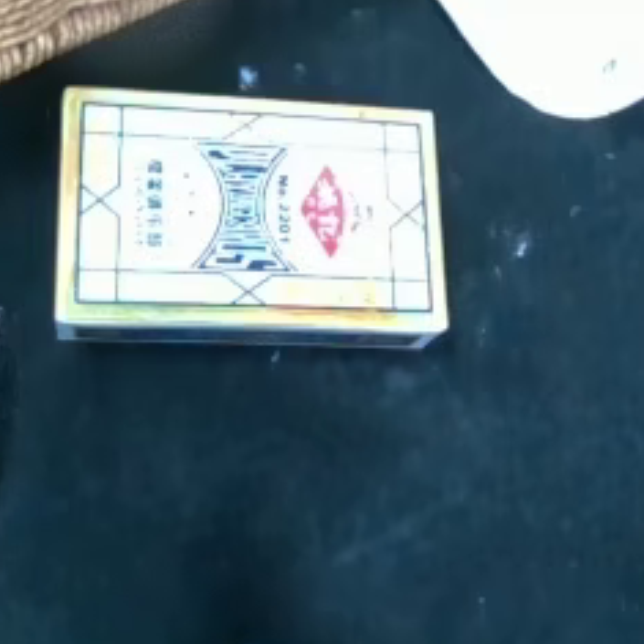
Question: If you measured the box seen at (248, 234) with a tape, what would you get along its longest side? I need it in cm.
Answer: 9.4 centimeters

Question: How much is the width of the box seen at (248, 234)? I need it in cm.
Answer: 6.3 centimeters

